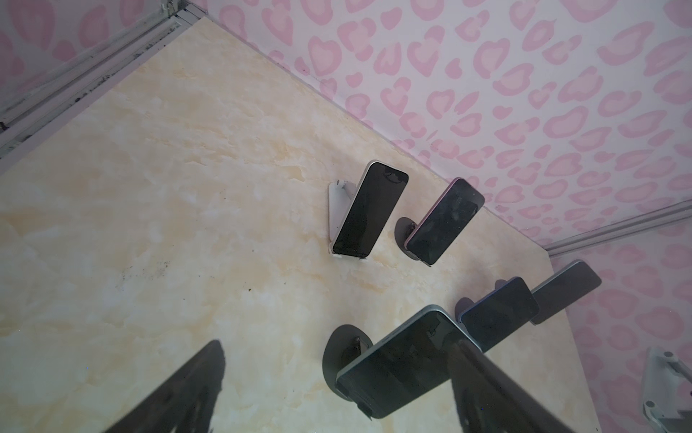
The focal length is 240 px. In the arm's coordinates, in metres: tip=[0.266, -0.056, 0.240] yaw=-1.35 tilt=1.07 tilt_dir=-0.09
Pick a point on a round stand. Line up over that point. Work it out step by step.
Round stand: at (349, 341)
Where the gripper would land: (230, 365)
Error right in the picture ≈ 0.153 m
Error up in the picture ≈ 0.026 m
Picture right, in the arm's axes = (cos(yaw), sin(yaw)) = (cos(-1.35), sin(-1.35)) = (0.219, -0.976)
Picture up, in the arm's axes = (-sin(yaw), cos(yaw)) = (0.976, 0.219)
Move = error right * picture right + error up * picture up = 0.153 * (0.219, -0.976) + 0.026 * (0.976, 0.219) = (0.059, -0.144) m
Goal = tip + move = (0.266, -0.056) + (0.059, -0.144) = (0.325, -0.200) m
Length of the move = sqrt(0.059^2 + (-0.144)^2) = 0.156 m
Lined up before the move (within 0.02 m)? 0.156 >= 0.02, so no
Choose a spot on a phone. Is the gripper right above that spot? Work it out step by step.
Phone: at (460, 202)
Where the gripper would land: (230, 365)
Error right in the picture ≈ 0.304 m
Error up in the picture ≈ 0.222 m
Picture right, in the arm's axes = (cos(yaw), sin(yaw)) = (cos(-1.35), sin(-1.35)) = (0.219, -0.976)
Picture up, in the arm's axes = (-sin(yaw), cos(yaw)) = (0.976, 0.219)
Move = error right * picture right + error up * picture up = 0.304 * (0.219, -0.976) + 0.222 * (0.976, 0.219) = (0.283, -0.248) m
Goal = tip + move = (0.266, -0.056) + (0.283, -0.248) = (0.549, -0.304) m
Length of the move = sqrt(0.283^2 + (-0.248)^2) = 0.376 m
Lined up (within 0.02 m)? 0.376 >= 0.02, so no
